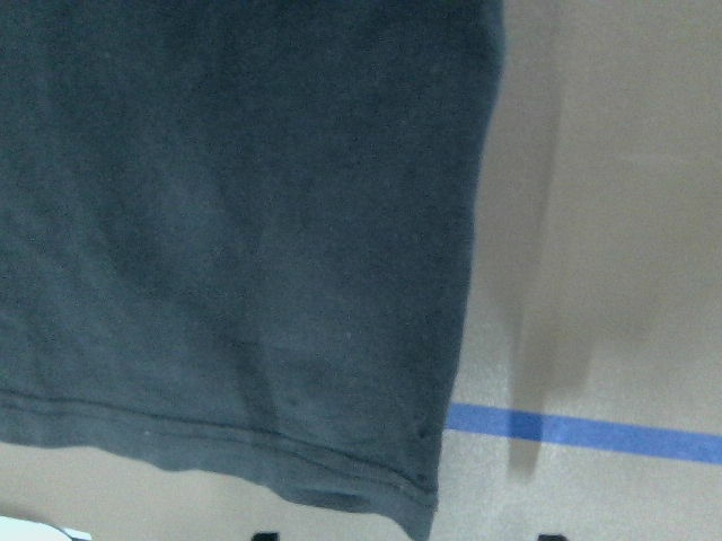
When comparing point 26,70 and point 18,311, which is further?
point 18,311

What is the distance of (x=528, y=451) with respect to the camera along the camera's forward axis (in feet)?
0.51

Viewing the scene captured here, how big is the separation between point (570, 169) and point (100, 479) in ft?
0.61

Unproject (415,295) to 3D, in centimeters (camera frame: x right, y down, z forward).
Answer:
(1.4, 0.7, 13.6)

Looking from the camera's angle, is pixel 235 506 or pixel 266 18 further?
pixel 235 506

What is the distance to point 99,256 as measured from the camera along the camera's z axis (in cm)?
14.7

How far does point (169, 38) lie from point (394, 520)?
0.15 metres

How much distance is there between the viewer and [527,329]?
140 millimetres

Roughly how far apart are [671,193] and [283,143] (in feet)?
0.30

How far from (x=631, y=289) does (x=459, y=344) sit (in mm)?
45

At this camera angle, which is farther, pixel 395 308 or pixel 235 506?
pixel 235 506

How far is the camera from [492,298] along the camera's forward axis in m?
0.14

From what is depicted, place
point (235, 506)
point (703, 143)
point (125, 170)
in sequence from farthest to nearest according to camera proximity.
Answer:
point (235, 506) > point (125, 170) > point (703, 143)

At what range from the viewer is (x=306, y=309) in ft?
0.47

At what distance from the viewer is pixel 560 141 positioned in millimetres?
121

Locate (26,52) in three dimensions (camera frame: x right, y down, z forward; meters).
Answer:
(-0.082, -0.053, 0.127)

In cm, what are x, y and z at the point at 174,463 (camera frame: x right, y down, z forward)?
(-6.3, 6.6, 17.5)

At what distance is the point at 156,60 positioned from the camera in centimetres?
12.5

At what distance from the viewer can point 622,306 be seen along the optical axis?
0.13 meters

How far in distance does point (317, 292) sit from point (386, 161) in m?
0.04

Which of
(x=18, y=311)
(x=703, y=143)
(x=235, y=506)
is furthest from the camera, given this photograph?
(x=235, y=506)

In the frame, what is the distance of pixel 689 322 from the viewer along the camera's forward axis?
0.436 ft

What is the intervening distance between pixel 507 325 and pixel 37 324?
0.462ft
